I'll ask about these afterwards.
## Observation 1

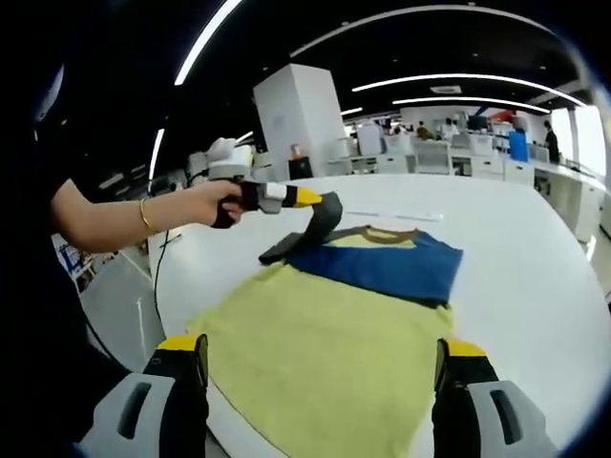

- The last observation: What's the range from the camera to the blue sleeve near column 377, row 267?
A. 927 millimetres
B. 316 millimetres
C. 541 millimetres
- B
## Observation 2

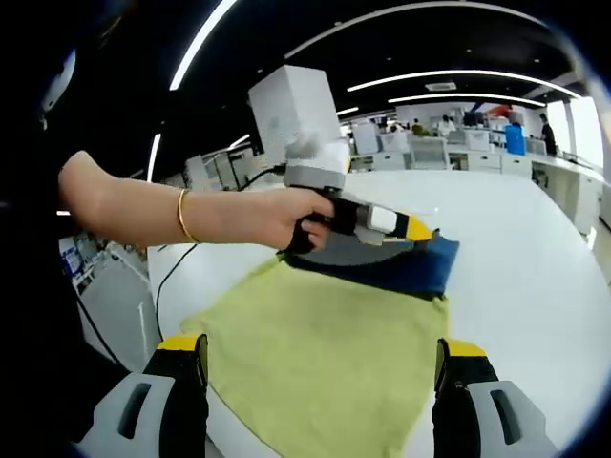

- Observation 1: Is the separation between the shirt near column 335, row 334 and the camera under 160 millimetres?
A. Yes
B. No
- B
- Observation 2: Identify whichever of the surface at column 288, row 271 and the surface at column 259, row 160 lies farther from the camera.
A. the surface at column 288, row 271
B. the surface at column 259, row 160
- B
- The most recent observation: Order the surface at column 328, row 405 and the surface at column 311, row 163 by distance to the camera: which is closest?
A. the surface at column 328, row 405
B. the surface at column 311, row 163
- A
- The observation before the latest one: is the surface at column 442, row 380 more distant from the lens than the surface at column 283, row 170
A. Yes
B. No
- B
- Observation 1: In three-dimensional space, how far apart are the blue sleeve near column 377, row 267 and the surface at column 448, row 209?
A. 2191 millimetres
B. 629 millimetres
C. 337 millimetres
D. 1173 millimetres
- C
